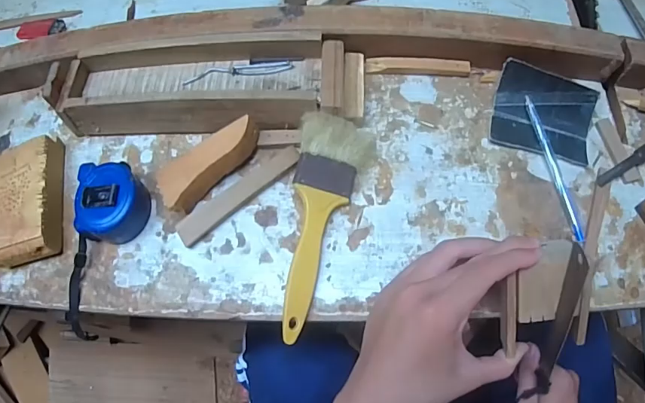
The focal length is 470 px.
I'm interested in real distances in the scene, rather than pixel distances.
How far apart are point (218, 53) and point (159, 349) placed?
0.837 meters

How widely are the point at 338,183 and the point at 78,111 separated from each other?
0.791 ft

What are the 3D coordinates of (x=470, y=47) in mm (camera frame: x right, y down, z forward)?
(130, -142, 392)

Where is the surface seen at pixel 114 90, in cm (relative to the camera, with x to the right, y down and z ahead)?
(-19.6, -10.3, 39.2)

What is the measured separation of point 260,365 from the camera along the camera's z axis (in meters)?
0.451

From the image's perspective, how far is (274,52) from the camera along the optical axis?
0.391 metres

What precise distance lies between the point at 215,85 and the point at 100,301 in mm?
205

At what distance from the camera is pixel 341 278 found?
348 mm

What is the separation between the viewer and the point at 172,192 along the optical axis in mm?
344

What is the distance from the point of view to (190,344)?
1025mm

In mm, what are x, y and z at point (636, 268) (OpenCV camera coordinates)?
(271, 57, 335)

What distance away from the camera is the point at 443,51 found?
39.6 centimetres

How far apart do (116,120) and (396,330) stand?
292 millimetres

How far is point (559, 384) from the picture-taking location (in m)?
0.378

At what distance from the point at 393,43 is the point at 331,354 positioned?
11.31 inches

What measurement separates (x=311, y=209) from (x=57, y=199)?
241mm

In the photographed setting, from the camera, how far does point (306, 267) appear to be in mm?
339

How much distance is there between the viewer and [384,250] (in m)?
0.354
